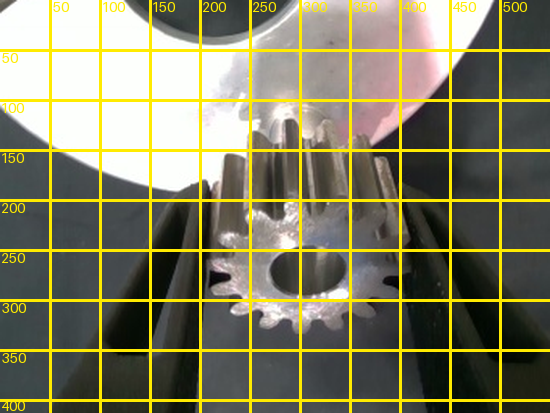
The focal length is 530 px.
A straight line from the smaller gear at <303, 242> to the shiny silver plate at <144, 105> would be 6.1 cm long.
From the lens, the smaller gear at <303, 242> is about 10.4 cm away.
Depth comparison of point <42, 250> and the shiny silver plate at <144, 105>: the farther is point <42, 250>.
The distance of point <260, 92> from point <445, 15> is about 4.9 cm.
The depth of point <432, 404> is 9.4 cm.
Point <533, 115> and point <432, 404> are 9.8 cm apart.
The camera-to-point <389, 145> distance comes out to 15.6 cm.
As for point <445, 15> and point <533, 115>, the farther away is point <533, 115>.
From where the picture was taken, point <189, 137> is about 14.2 cm away.
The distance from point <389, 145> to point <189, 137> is 5.9 cm.
